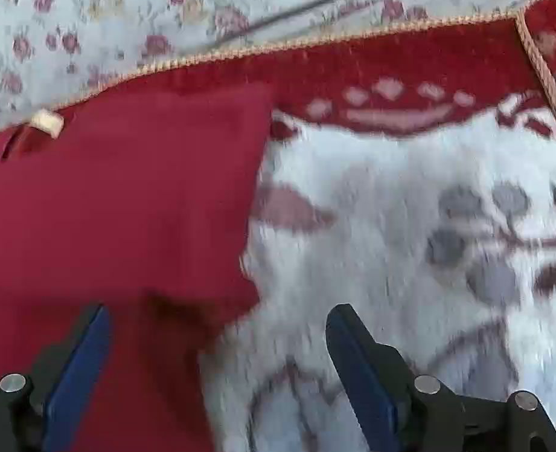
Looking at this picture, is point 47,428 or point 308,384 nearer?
point 47,428

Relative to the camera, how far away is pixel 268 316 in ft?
0.532

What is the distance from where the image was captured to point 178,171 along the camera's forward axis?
0.592ft

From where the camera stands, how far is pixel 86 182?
19.6cm

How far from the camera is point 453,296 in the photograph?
0.506 ft

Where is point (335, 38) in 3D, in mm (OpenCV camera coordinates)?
(56, -163, 296)

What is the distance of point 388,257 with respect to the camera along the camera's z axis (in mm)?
174

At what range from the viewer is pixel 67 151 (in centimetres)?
22.6

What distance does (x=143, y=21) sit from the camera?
28.8cm

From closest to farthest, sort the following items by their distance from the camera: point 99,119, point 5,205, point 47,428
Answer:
point 47,428
point 5,205
point 99,119

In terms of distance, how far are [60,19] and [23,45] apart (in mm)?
58

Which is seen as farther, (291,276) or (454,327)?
(291,276)

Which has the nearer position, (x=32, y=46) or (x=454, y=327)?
(x=454, y=327)

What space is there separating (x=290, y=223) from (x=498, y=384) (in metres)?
0.130

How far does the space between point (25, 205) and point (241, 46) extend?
226 millimetres

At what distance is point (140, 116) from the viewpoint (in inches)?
9.49

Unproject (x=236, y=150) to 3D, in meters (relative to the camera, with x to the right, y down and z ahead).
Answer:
(-0.021, -0.038, 0.182)

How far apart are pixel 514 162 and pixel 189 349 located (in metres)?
0.213

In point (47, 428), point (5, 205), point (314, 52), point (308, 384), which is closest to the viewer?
point (47, 428)

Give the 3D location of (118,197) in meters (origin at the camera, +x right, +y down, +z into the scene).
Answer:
(-0.083, -0.014, 0.181)

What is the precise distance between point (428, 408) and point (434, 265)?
10.8cm

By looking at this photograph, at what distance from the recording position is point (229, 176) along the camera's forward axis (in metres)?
0.172

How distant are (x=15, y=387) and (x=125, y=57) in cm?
33.3
